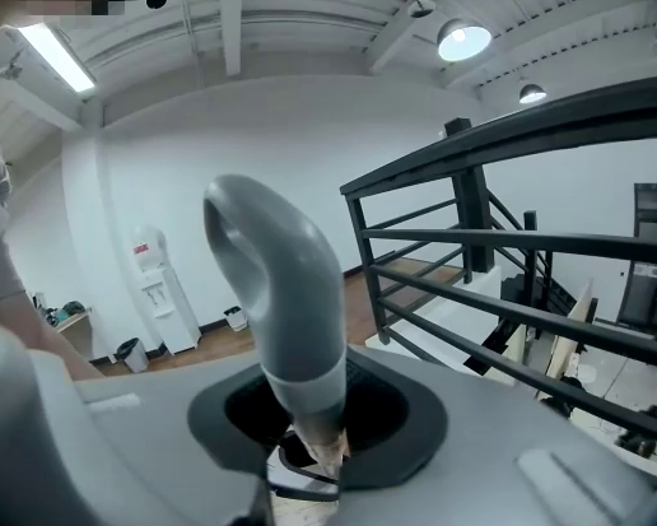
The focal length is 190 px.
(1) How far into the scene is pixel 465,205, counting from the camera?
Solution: ~1.13m
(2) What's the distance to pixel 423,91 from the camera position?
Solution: ~2.34m
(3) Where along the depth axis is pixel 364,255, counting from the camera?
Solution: ~0.91m
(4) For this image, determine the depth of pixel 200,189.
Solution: ~1.66m
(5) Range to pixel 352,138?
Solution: ~2.10m
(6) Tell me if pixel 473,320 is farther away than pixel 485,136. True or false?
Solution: True
